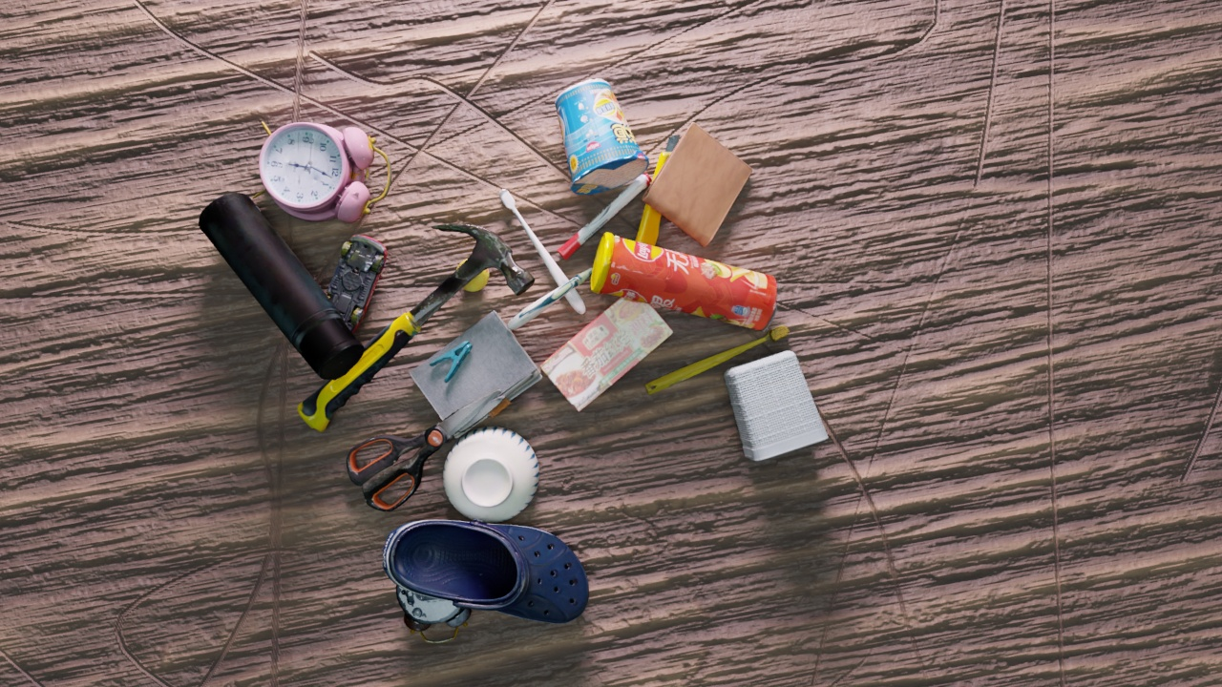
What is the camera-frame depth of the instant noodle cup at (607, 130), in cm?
103.9
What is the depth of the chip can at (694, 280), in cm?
103.4
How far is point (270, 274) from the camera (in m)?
0.981
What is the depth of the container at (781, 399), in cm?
104.3
